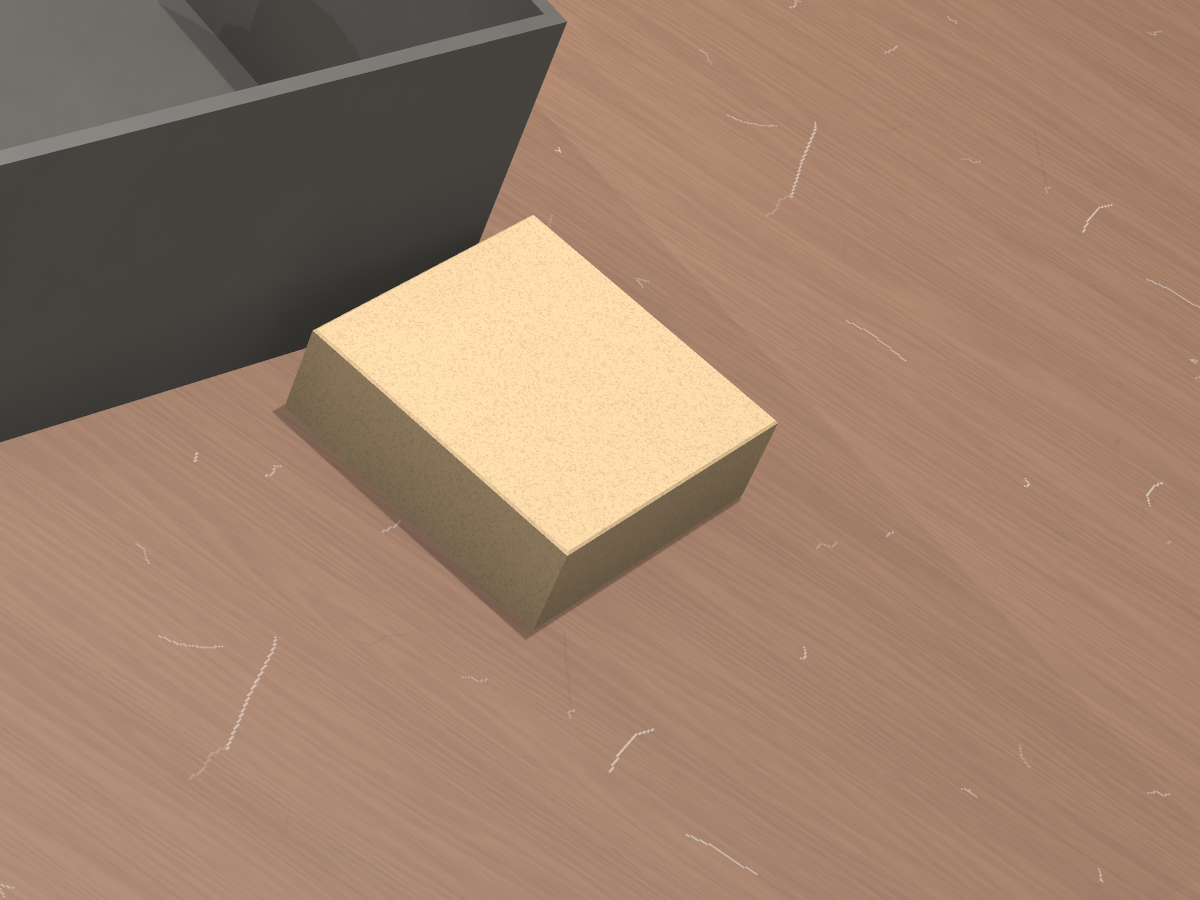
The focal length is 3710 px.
In this picture, how far from the camera is the surface at x=310, y=17?
1. 2642 millimetres 2. 1215 millimetres 3. 257 millimetres 4. 559 millimetres
2. 1215 millimetres
What's the distance to the surface at x=442, y=303 from the camera position?
1. 1635 millimetres 2. 1149 millimetres
2. 1149 millimetres
What's the range from the camera to the surface at x=609, y=886?
1. 2532 millimetres 2. 1631 millimetres 3. 1051 millimetres 4. 3929 millimetres
3. 1051 millimetres
Estimate how far from the lens the box at x=529, y=418 is.
1. 1125 millimetres 2. 2051 millimetres 3. 617 millimetres
1. 1125 millimetres
